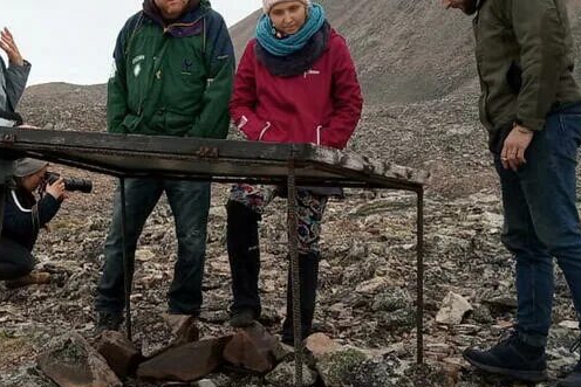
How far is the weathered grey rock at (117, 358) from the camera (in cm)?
425.0
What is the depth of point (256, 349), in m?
4.32
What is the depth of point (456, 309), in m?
5.40
